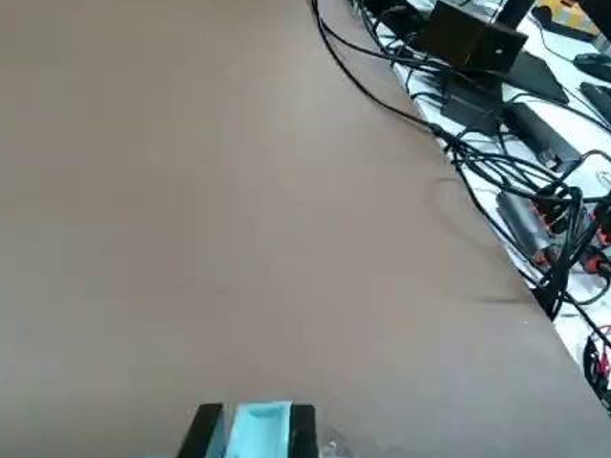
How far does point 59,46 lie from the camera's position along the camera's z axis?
56.4 cm

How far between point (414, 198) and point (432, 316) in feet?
0.54

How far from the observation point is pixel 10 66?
0.51 meters

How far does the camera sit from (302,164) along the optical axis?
57.1 cm

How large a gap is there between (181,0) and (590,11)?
683 millimetres

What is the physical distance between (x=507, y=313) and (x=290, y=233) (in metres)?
0.22

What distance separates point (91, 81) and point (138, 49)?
0.10 m

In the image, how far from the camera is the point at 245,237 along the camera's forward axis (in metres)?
0.46

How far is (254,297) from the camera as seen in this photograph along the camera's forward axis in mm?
421

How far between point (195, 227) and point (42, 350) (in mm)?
162

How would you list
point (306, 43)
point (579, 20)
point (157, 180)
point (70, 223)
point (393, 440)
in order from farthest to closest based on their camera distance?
point (579, 20) > point (306, 43) > point (157, 180) > point (70, 223) > point (393, 440)

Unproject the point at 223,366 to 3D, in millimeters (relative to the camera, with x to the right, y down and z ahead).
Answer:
(-57, 95, 367)

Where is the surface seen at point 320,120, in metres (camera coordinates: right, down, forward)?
(0.017, -0.127, 0.648)

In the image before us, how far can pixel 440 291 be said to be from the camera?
0.51m

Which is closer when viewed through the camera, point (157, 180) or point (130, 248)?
point (130, 248)

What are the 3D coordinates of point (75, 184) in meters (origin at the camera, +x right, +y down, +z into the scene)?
(-0.188, -0.036, 0.437)

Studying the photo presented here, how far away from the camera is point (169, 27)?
676 mm

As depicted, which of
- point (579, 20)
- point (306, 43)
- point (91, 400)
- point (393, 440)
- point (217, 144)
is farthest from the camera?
point (579, 20)

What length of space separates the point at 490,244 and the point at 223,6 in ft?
1.61

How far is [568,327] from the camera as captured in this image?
54.1cm

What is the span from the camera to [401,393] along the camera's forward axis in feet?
1.33

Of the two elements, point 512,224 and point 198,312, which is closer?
point 198,312
